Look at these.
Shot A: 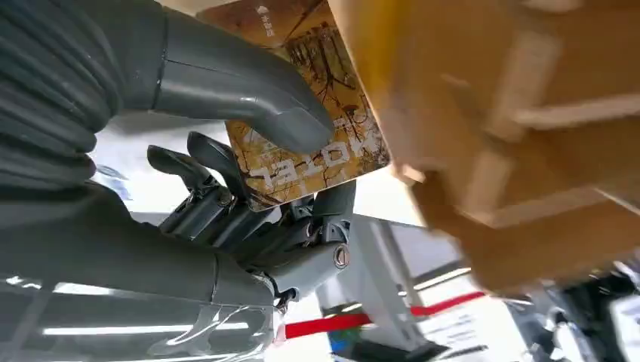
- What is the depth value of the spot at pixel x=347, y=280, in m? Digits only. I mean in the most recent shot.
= 1.44
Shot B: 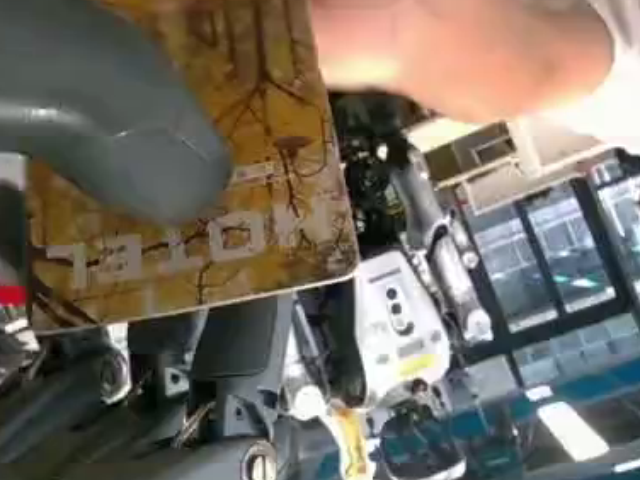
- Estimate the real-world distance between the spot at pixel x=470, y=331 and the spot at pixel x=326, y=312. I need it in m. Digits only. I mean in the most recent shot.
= 0.47
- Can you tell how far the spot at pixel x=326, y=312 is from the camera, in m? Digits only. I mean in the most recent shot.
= 2.06
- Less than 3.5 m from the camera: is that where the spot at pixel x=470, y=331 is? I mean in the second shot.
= yep
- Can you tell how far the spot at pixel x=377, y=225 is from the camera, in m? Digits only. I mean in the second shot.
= 2.16
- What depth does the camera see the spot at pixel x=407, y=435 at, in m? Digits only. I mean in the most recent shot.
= 2.14
